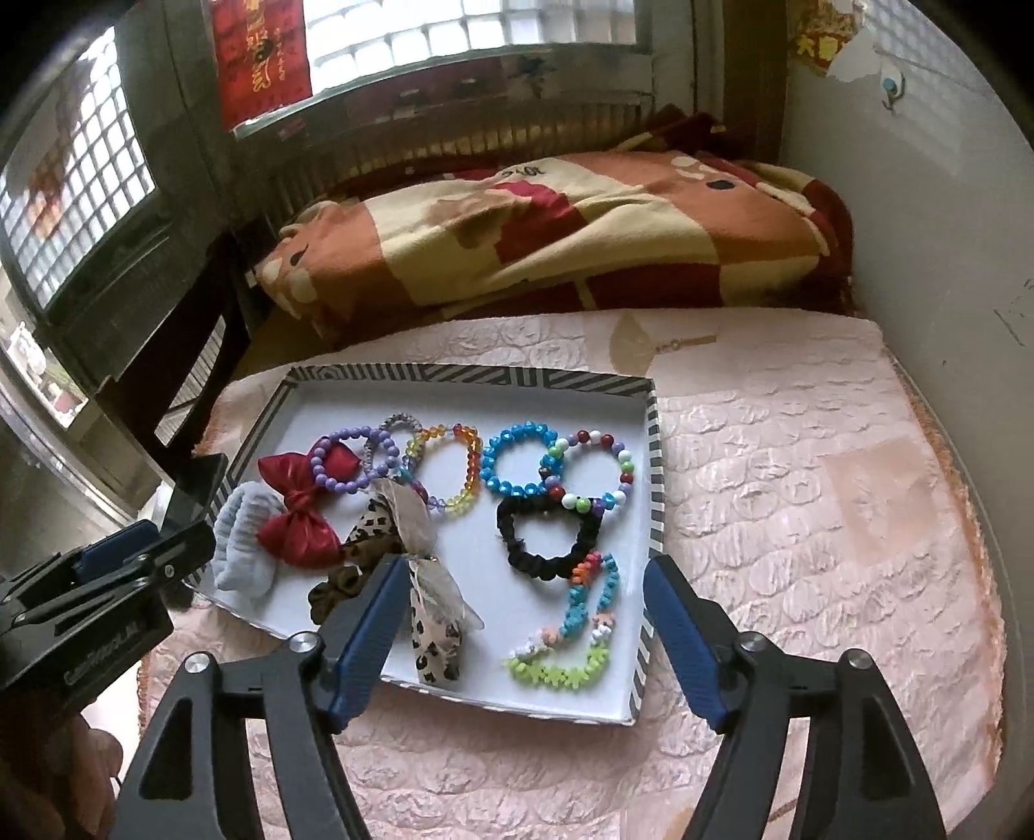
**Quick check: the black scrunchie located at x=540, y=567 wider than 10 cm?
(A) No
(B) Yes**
A

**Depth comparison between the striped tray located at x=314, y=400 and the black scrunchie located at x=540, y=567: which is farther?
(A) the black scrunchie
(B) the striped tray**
B

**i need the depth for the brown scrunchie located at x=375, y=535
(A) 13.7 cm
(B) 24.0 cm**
B

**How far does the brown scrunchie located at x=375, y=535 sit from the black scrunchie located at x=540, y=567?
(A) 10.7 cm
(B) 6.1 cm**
A

